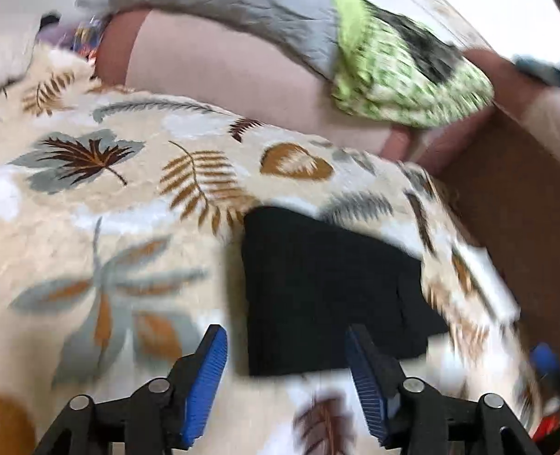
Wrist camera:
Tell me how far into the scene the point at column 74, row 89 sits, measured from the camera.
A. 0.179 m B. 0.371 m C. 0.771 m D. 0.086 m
B.
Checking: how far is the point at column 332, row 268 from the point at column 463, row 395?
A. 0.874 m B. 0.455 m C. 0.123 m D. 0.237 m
D.
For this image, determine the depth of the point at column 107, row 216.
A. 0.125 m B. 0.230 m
B.
